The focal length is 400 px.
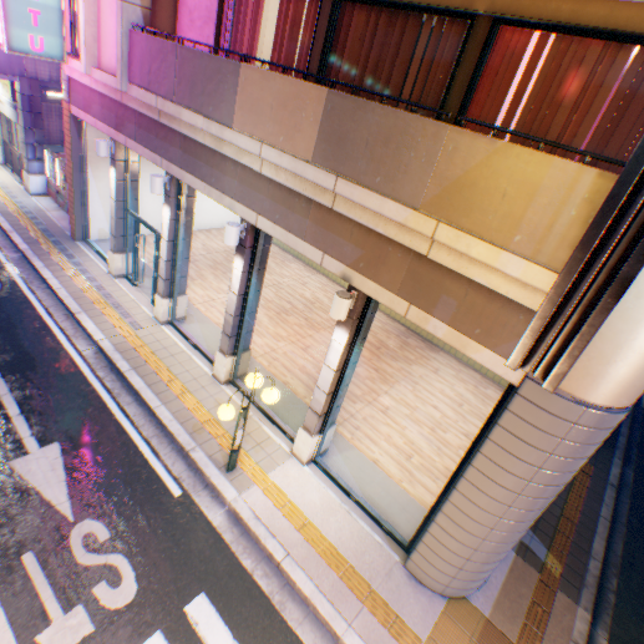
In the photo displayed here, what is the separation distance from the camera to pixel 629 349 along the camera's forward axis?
439 cm

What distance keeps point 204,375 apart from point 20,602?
17.0 ft

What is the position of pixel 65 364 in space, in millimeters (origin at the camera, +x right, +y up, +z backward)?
(-6091, -984, -9427)

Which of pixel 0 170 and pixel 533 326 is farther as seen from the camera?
pixel 0 170

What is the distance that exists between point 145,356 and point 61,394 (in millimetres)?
1930

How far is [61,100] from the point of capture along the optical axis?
49.6 ft

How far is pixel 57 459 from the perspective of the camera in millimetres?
7512

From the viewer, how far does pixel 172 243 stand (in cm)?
1011

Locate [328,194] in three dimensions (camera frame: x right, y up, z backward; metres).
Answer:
(0.09, 2.02, -6.20)

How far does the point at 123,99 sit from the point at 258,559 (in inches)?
413

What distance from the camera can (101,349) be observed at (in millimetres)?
10005

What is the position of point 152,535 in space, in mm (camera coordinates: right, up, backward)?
(-2863, -3573, -6871)

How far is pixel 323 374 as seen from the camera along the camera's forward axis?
24.7 ft

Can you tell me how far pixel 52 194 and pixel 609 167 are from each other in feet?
61.3

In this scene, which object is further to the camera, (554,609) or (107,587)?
(554,609)

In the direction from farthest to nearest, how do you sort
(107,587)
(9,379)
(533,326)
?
(9,379) > (107,587) > (533,326)

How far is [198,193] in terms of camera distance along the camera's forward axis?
16.5m

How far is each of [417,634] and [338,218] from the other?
667 centimetres

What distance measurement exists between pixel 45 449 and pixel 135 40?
866 cm

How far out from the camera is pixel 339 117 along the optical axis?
5.62 metres

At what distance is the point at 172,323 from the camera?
11.3 meters

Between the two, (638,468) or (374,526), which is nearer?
(374,526)

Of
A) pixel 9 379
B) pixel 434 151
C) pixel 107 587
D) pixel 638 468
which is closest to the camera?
pixel 434 151
